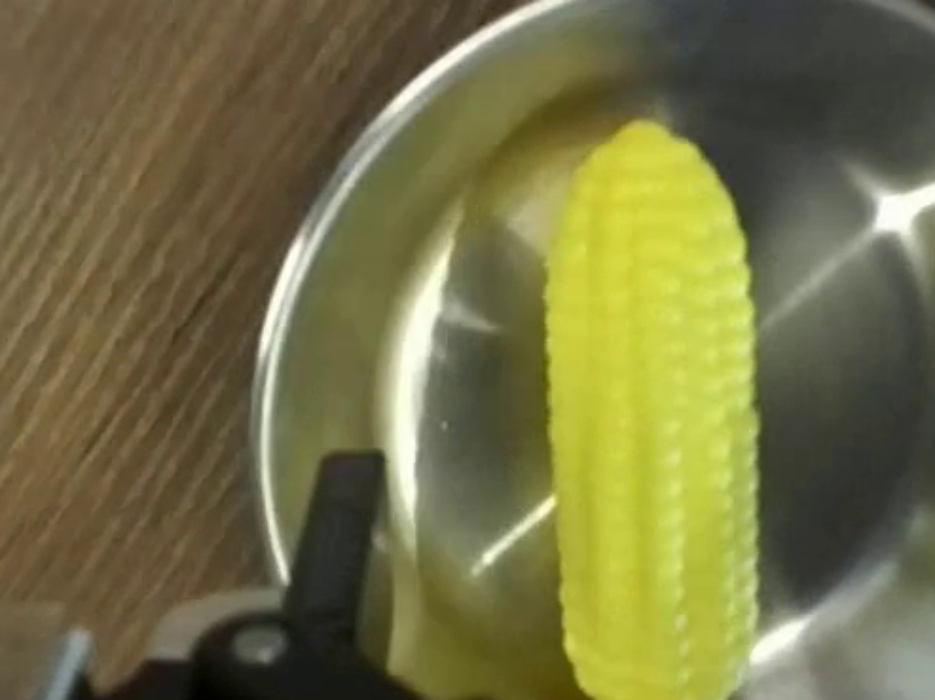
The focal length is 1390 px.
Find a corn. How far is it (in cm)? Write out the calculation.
Position in the image: (651, 315)
Endpoints: (548, 429), (757, 423)
Apparent size = sqrt((757 - 548)^2 + (429 - 423)^2) = 209 px
Real size: about 3.0 cm
Depth = focal length * real size / apparent size = 1390 * 3.0 / 209 = 20.0 cm
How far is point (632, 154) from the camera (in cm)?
19.8
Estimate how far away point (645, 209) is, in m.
0.193
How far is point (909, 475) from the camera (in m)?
0.249
